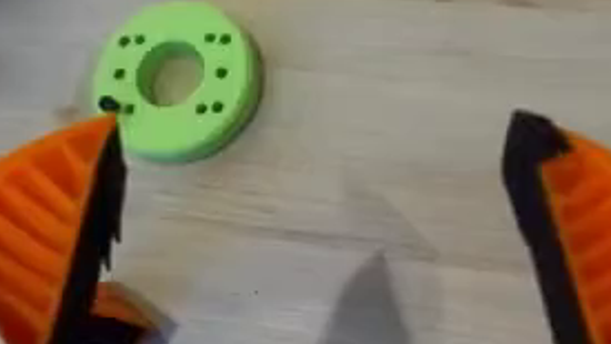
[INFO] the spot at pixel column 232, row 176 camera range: 42.1 centimetres.
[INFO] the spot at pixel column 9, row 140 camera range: 45.4 centimetres.
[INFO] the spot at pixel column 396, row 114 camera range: 41.1 centimetres.
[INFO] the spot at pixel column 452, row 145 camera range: 40.1 centimetres.
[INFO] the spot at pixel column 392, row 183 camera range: 40.3 centimetres.
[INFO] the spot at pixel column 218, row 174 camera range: 42.3 centimetres.
